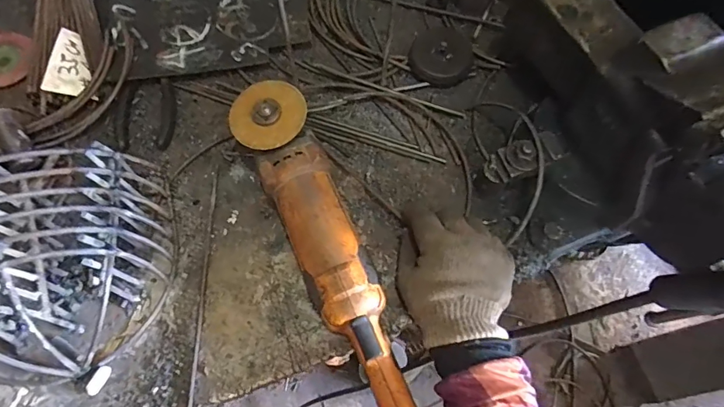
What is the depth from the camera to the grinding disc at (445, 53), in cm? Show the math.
Edges: (408, 57), (473, 57)
Real span parallel to the image plane ≈ 8.4 cm
Span in pixels = 473 - 408 = 65 px
Focal length ≈ 440 px
Depth = focal length · real span / span in pixels = 440 · 8.4 / 65 = 56.9 cm
